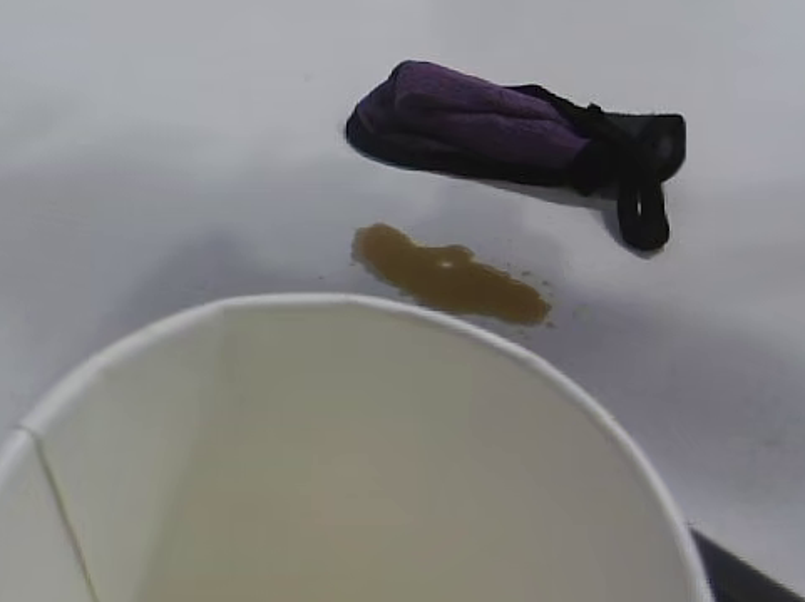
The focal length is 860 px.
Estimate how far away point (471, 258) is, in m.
0.329
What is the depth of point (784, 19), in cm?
49.1
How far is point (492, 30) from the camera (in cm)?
46.8
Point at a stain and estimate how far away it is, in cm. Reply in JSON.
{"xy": [442, 278], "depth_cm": 32.0}
